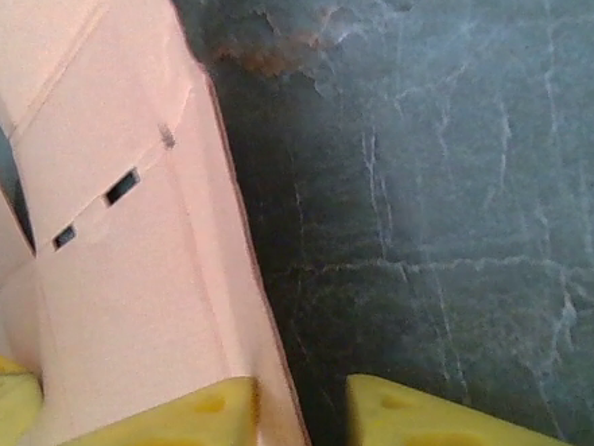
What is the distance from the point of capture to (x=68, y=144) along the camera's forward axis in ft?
0.53

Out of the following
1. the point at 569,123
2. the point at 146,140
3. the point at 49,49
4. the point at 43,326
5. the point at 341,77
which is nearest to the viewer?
the point at 569,123

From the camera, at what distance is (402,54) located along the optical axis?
0.09 meters

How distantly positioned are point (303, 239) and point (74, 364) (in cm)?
10.6

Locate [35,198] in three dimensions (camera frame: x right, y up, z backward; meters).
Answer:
(-0.090, 0.008, -0.181)

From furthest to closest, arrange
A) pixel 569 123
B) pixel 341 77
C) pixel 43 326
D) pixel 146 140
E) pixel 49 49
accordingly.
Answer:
pixel 43 326
pixel 49 49
pixel 146 140
pixel 341 77
pixel 569 123

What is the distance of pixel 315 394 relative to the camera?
0.11 meters

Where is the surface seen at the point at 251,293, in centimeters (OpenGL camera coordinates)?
(-0.9, -1.4, -10.9)

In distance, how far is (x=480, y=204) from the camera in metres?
0.08

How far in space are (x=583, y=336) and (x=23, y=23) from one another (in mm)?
182

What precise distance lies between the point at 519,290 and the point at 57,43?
5.84 inches

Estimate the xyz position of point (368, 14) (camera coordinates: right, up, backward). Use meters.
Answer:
(0.013, 0.038, -0.093)

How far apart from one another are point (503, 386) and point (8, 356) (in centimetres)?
19.9

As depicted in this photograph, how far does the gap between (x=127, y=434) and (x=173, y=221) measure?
6.3cm

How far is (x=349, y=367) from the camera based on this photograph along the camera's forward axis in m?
0.10

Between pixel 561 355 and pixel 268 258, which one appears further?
pixel 268 258

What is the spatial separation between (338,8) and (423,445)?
0.08 meters

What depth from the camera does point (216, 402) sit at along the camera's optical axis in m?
0.08

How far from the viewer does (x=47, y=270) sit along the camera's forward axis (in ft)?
0.59

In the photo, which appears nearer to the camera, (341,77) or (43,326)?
(341,77)

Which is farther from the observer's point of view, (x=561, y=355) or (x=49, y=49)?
(x=49, y=49)

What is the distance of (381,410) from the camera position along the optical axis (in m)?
0.08

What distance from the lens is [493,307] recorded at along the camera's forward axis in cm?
8.3
